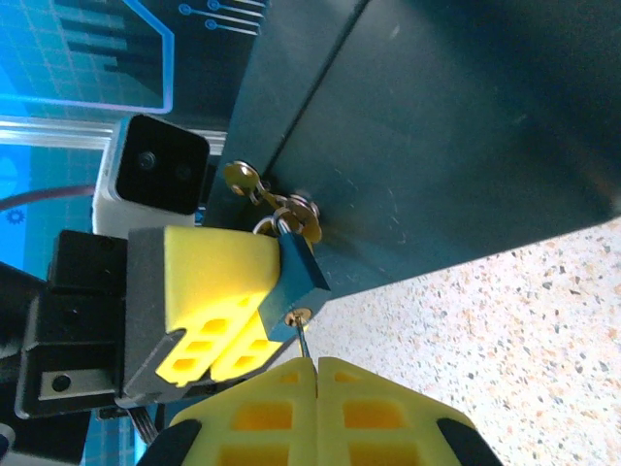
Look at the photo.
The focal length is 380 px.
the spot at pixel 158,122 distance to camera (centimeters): 17.6
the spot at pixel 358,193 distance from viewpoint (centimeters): 9.3
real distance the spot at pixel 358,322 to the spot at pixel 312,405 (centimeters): 26.4
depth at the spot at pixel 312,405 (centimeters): 6.8
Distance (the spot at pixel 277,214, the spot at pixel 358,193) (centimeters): 3.4
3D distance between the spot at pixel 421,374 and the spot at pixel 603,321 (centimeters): 12.5
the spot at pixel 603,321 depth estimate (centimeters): 14.2
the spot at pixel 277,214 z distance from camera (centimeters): 11.9
